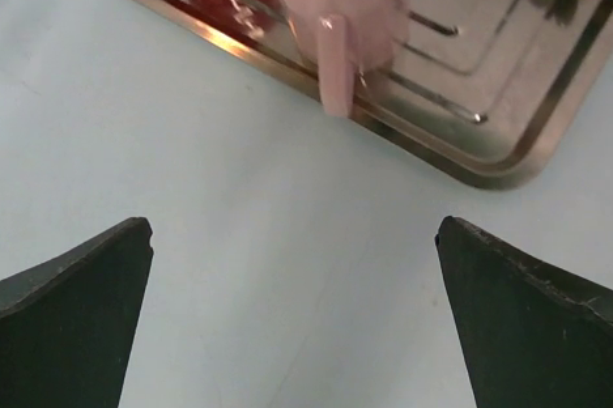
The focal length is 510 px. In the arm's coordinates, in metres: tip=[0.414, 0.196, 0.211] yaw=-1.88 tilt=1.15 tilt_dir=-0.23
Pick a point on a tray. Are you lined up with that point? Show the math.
Tray: at (488, 170)
Going straight down, the gripper lands at: (350, 269)
Error right in the image ≈ 0.088 m
Error up in the image ≈ 0.059 m
Image right, in the arm's axes = (cos(yaw), sin(yaw)) = (cos(-1.88), sin(-1.88)) = (-0.304, -0.953)
Image up, in the arm's axes = (-sin(yaw), cos(yaw)) = (0.953, -0.304)
Move = error right × image right + error up × image up = 0.088 × (-0.304, -0.953) + 0.059 × (0.953, -0.304) = (0.029, -0.102) m
Goal = tip + move = (0.414, 0.196) + (0.029, -0.102) = (0.443, 0.094) m
Length of the move = √(0.029² + (-0.102)²) = 0.106 m
Lined up (within 0.02 m)? 0.106 ≥ 0.02, so no
